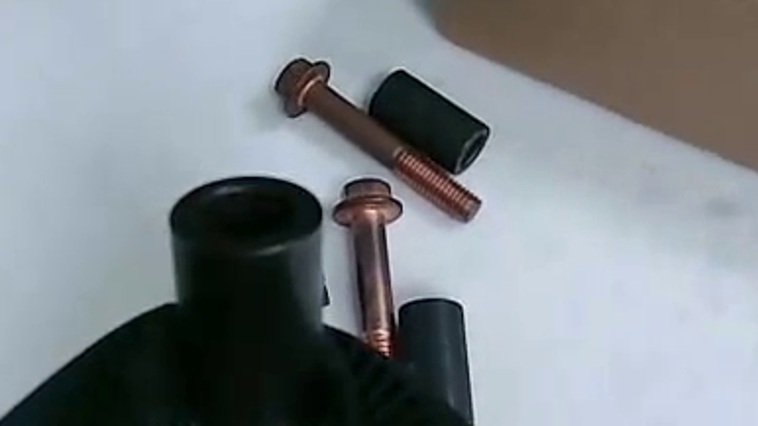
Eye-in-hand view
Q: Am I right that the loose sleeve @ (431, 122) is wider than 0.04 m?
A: No
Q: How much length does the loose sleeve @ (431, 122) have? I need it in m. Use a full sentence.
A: Measured end to end, the loose sleeve @ (431, 122) is approximately 0.038 m.
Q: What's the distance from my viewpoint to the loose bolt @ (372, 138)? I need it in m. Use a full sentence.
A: The loose bolt @ (372, 138) lies at roughly 0.275 m from the camera.
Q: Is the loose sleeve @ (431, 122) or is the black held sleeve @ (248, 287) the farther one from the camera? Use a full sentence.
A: Seen from the camera, of the loose sleeve @ (431, 122) and the black held sleeve @ (248, 287) the further one is the loose sleeve.
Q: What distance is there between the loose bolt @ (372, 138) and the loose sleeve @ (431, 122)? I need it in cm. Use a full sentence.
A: A string stretched from the loose bolt @ (372, 138) to the loose sleeve @ (431, 122) would measure 1.9 cm.
